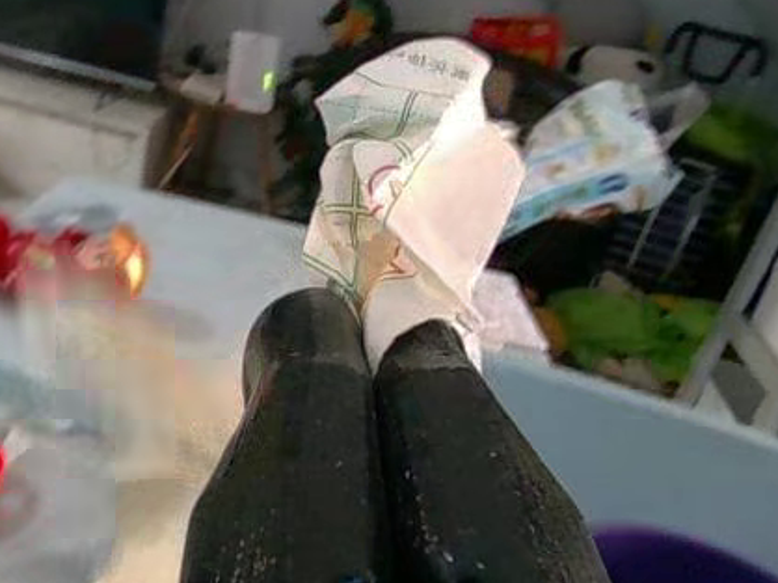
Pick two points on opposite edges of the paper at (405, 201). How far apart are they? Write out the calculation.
Actual size ~ 2.7 cm
Endpoints: (320, 194), (509, 211)
Size in the image = sqrt((509 - 320)**2 + (211 - 194)**2) = 190 px
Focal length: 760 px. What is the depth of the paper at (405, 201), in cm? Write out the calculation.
Distance = focal length * actual size / size in the image = 760 * 2.7 / 190 = 10.8 cm
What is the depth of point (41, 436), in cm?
130.2
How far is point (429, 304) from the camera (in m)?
0.092
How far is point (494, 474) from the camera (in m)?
0.061
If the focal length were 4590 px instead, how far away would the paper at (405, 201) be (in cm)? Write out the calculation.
Distance = focal length * actual size / size in the image = 4590 * 2.7 / 190 = 65.2 cm
